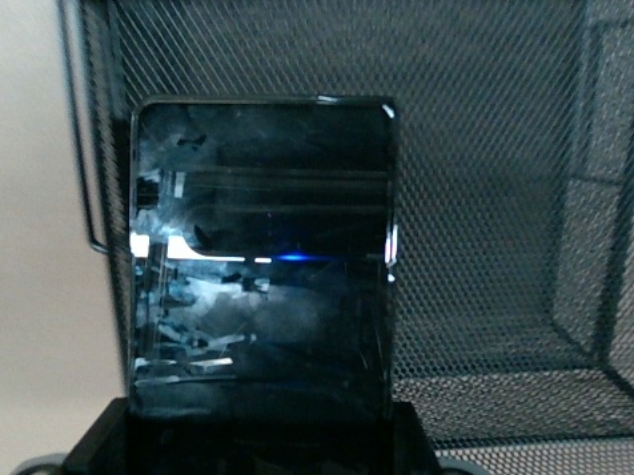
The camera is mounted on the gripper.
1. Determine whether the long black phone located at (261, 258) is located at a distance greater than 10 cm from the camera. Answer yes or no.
Yes
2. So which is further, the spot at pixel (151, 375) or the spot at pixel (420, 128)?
spot at pixel (420, 128)
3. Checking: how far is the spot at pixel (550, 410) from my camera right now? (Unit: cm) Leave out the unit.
26.6
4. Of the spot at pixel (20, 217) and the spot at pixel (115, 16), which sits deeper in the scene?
spot at pixel (20, 217)
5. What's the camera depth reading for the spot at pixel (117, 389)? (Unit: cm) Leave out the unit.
35.2
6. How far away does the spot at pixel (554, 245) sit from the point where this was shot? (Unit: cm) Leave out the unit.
34.5
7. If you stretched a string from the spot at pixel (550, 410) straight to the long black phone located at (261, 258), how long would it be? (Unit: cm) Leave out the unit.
20.3
